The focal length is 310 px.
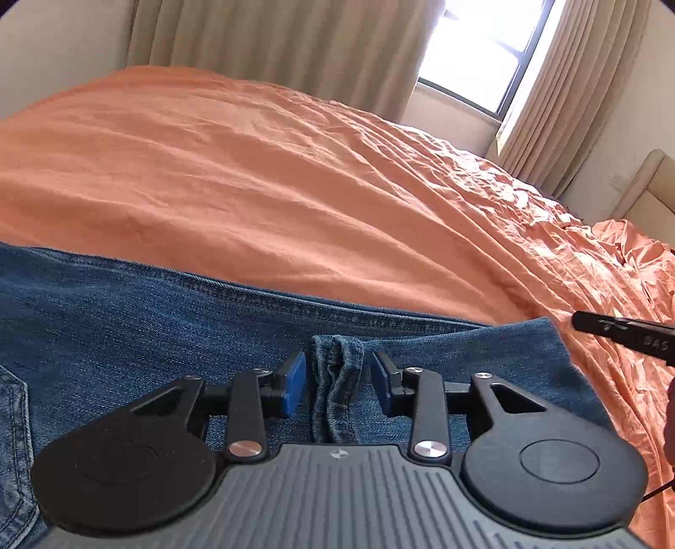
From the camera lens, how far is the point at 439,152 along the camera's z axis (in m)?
0.692

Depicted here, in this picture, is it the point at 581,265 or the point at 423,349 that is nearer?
the point at 423,349

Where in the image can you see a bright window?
(477, 50)

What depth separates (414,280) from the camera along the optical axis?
269mm

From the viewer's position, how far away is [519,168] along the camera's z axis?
1.417 meters

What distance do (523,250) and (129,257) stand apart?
479 millimetres

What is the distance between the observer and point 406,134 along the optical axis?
754mm

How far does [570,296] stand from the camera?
36.8 cm

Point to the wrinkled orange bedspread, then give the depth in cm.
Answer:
(296, 190), 31.4 cm

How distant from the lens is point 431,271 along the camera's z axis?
284mm

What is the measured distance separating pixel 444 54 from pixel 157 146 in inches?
63.34

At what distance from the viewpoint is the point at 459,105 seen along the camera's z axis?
1360 mm

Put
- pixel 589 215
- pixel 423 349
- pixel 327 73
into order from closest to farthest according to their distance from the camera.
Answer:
pixel 423 349 < pixel 327 73 < pixel 589 215

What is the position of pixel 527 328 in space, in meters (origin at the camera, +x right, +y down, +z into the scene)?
(0.153, 0.039, 0.220)

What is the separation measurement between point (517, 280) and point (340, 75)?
49.72 inches

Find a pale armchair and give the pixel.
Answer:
[645, 186]

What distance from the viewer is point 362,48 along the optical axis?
1.084 metres

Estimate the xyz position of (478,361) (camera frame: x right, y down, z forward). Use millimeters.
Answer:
(96, 55, 196)

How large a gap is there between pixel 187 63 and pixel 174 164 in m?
1.308

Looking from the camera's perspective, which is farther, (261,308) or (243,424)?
(261,308)
